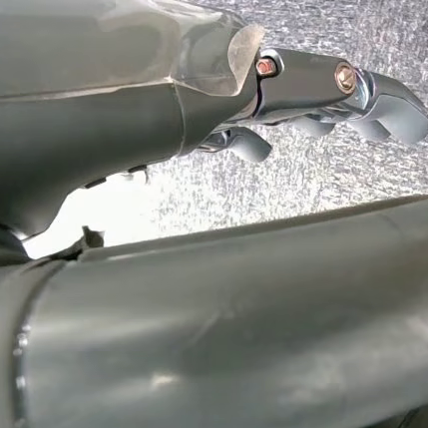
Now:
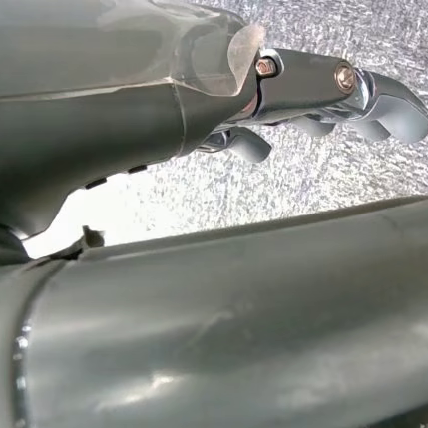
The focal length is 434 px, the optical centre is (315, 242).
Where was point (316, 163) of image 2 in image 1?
[308, 197]
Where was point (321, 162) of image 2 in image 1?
[313, 195]
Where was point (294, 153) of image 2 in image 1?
[287, 190]
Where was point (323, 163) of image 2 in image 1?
[315, 196]
